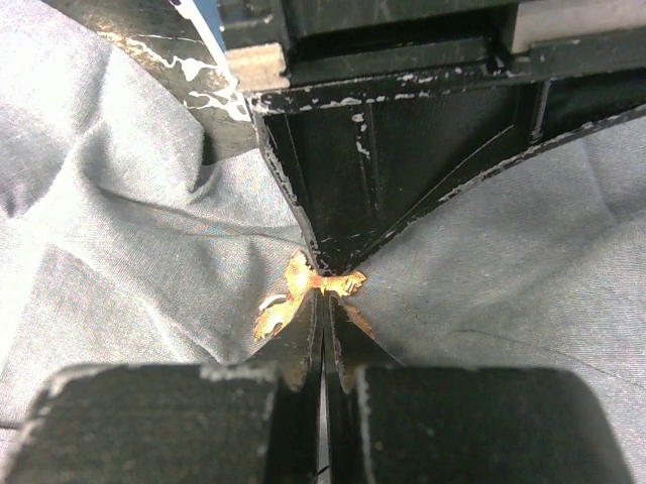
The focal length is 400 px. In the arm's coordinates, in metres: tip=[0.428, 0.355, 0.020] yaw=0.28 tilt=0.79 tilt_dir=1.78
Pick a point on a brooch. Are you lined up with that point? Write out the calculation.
Brooch: at (291, 294)
Going straight down, the gripper lands at: (321, 295)
Gap right in the image ~ -0.011 m
Gap up in the image ~ 0.001 m
Image right, in the arm's axes = (cos(yaw), sin(yaw)) = (cos(0.28), sin(0.28)) = (0.961, 0.276)
Image up, in the arm's axes = (-sin(yaw), cos(yaw)) = (-0.276, 0.961)
Move = gap right * image right + gap up * image up = -0.011 * (0.961, 0.276) + 0.001 * (-0.276, 0.961) = (-0.011, -0.002) m
Goal = tip + move = (0.428, 0.355) + (-0.011, -0.002) = (0.417, 0.353) m
Distance to move = sqrt((-0.011)**2 + (-0.002)**2) = 0.011 m
Lined up (within 0.02 m)? 0.011 < 0.02, so yes
